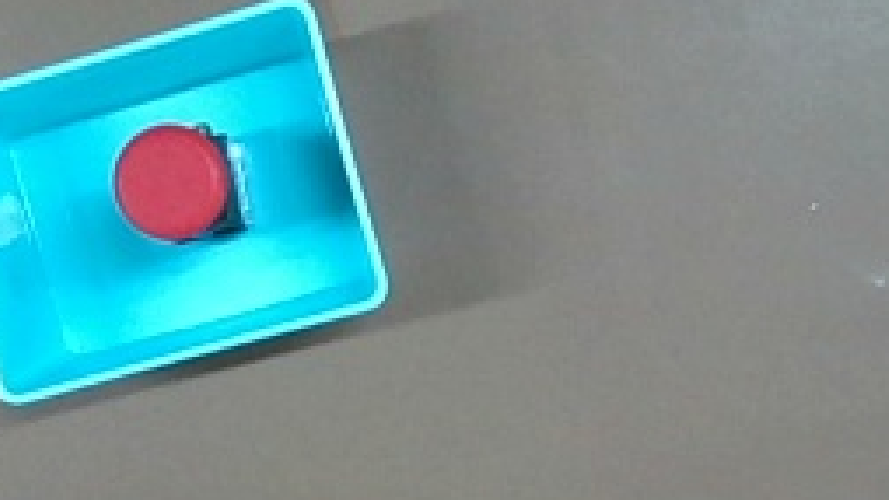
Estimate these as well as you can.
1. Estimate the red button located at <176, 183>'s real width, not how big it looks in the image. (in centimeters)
3.7
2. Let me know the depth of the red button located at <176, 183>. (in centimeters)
45.2
